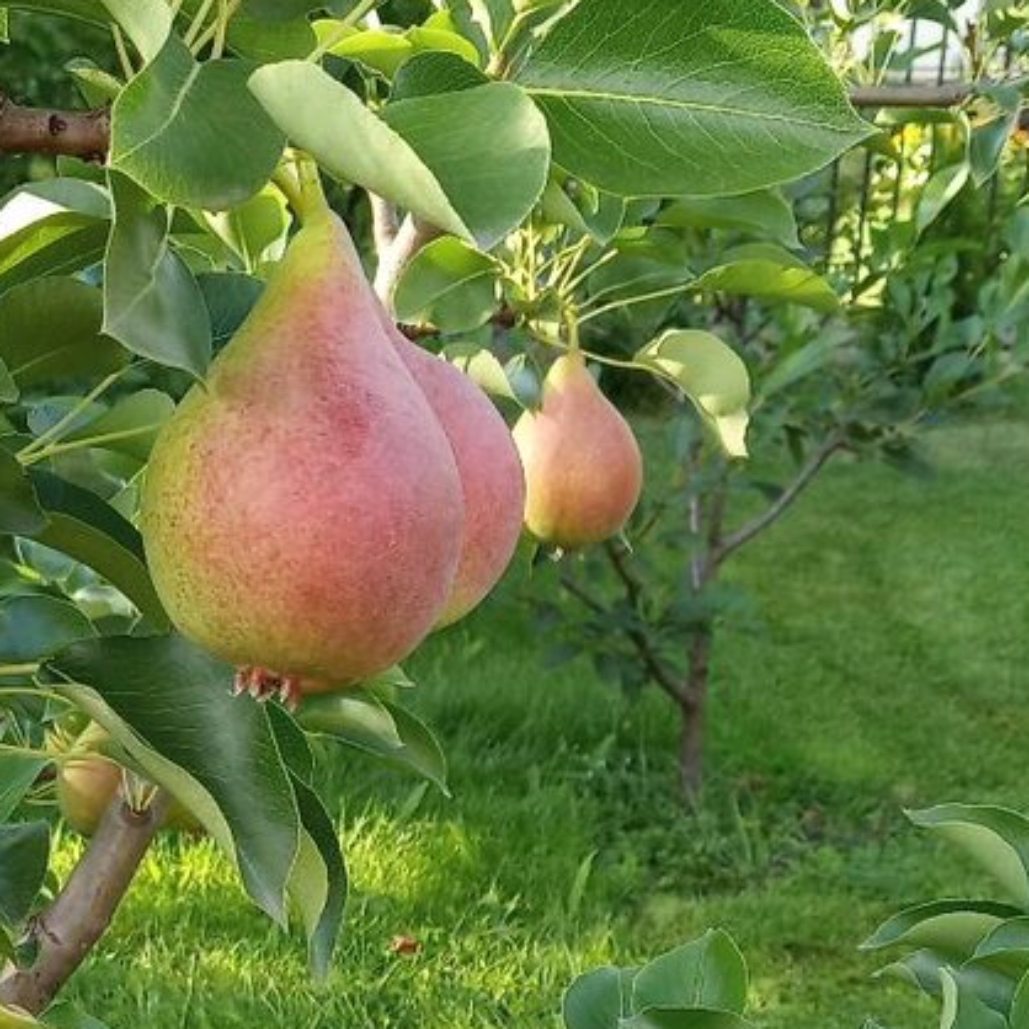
Depth estimate for the point at (x=249, y=542), please. I need it in mm.
Answer:
684
Depth reading at the red and yellow pear located at (x=304, y=486)? I need it in mm.
Answer:
683
What's the z-distance of the point at (x=409, y=478) from the camera? I need it in mm.
Answer:
690
How much distance separates the camera from the point at (x=232, y=592)? I need it in mm.
Answer:
687
How far is the red and yellow pear located at (x=304, y=486) away from the point at (x=304, y=397)? I need it in mm.
Answer:
22
